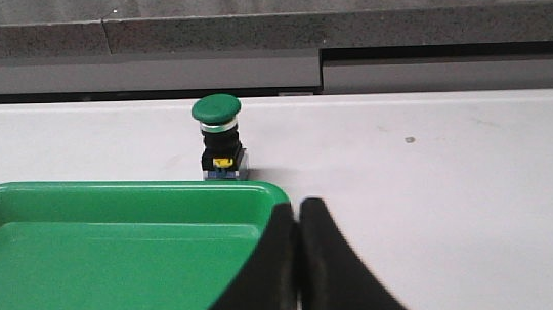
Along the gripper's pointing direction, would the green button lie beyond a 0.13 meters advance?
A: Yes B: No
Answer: A
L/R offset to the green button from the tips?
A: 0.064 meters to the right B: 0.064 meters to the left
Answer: B
